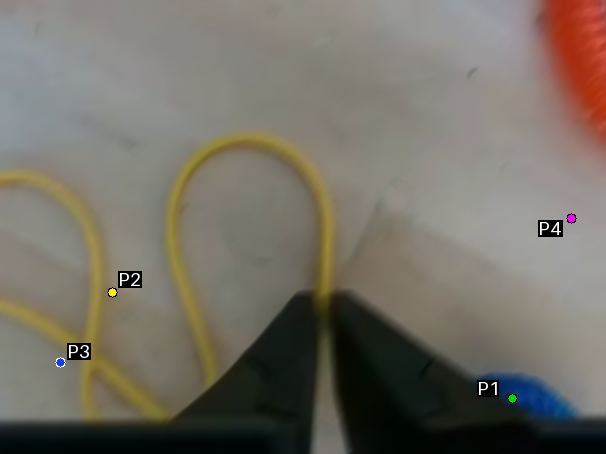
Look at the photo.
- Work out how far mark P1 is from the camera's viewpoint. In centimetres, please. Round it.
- Roughly 10 cm from the viewpoint.
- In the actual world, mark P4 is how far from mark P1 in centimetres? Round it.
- That's roughly 4 cm.
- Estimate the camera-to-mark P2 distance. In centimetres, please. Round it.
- Mark P2 sits about 11 cm away.
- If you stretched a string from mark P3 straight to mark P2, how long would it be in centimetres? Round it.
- Looks like 2 cm.
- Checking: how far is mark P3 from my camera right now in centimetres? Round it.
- 11 cm from the camera.
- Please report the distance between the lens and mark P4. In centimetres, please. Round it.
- It's roughly 11 cm from the lens.
